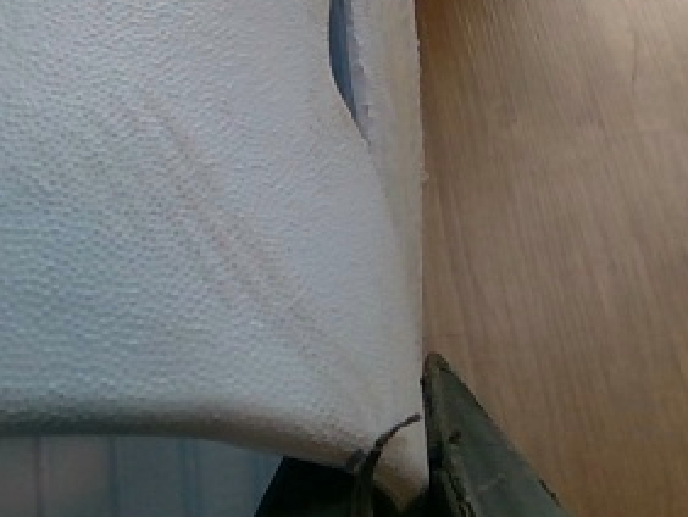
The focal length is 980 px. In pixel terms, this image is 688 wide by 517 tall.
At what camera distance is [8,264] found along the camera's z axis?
64 millimetres

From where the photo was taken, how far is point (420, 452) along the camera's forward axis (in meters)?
0.081

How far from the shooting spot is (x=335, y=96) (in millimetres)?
87

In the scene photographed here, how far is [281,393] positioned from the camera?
2.84 inches

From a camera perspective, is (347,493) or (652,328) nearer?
(347,493)

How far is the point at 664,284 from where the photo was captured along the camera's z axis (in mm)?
536

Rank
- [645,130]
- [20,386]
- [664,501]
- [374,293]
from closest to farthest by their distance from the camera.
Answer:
1. [20,386]
2. [374,293]
3. [664,501]
4. [645,130]

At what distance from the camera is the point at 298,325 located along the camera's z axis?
2.94 inches

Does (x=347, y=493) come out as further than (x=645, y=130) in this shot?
No

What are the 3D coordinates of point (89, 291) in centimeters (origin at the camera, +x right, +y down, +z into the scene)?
(-1.7, 0.2, 6.5)

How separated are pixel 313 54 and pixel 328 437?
0.109ft

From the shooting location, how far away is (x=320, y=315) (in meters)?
0.077

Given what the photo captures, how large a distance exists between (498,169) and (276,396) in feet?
1.697

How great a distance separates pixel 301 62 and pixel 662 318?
1.568 feet

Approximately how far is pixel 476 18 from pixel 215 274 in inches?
23.40

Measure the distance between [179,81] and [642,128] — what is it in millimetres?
556

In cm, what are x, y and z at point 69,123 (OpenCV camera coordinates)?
(-1.9, -1.0, 6.7)

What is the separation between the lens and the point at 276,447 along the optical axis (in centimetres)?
7.4

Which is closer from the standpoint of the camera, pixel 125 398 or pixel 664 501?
pixel 125 398

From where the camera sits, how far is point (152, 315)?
6.7 cm

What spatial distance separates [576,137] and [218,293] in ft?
1.781

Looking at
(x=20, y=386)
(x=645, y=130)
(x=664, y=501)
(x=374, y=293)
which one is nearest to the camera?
(x=20, y=386)

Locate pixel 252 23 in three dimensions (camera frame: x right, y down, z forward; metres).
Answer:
(-0.008, -0.020, 0.079)
